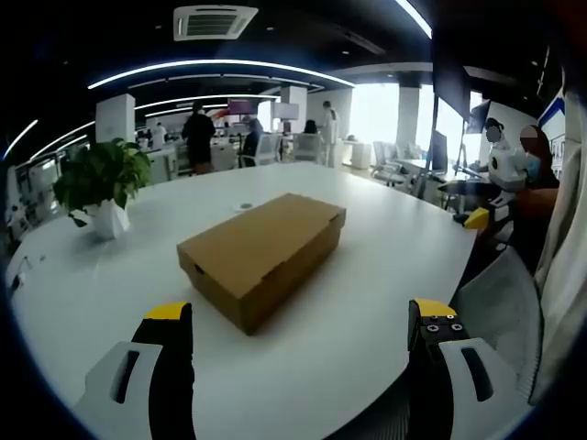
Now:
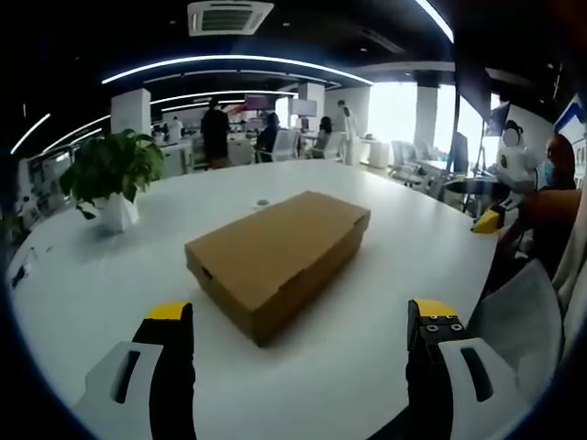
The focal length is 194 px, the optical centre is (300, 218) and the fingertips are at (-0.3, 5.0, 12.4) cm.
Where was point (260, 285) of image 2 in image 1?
[246, 277]
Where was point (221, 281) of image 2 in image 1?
[211, 275]
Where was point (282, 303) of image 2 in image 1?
[265, 293]
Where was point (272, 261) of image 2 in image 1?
[256, 256]
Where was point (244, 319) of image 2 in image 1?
[233, 311]
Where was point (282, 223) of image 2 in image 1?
[263, 223]
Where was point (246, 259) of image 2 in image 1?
[232, 256]
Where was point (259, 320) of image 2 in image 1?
[246, 308]
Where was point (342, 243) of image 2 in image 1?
[318, 239]
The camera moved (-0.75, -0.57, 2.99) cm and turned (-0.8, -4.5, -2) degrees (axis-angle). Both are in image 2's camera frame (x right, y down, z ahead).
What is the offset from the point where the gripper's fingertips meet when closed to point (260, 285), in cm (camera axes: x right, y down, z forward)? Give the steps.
Same point in image 1: (246, 277)
Lens distortion: small
With the camera's turn undone = (246, 277) rotated by (0.8, 4.5, 2) degrees = (260, 271)
Parallax in y = 271 − 285 = -14 px
Pixels from centre = 271 − 218 = 53 px
Depth = (focal length × move down − pixels from centre × move ahead) ÷ parallax = (194 × (-0.57) − 53 × 2.99) ÷ (-14) = (-110.58 − 158.47) ÷ (-14) = -269.05 ÷ (-14) = 19.2 cm
Right of the camera ≈ -4.2 cm
Down from the camera ≈ 7.0 cm
Offset = (right, down, depth) − fingertips = (-4.2, 7.0, 19.2) − (-0.3, 5.0, 12.4) = (-3.9, 2.0, 6.8) cm
Is that point where the fingertips would close? no
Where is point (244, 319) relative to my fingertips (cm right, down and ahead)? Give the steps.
Same point in image 1: (233, 311)
Lens distortion: too large to triangulate
Estimated depth ≈ 17.9 cm
Right of the camera ≈ -5.9 cm
Down from the camera ≈ 10.7 cm
Offset = (right, down, depth) − fingertips = (-5.9, 10.7, 17.9) − (-0.3, 5.0, 12.4) = (-5.6, 5.7, 5.5) cm
Is that point where the fingertips would close? no
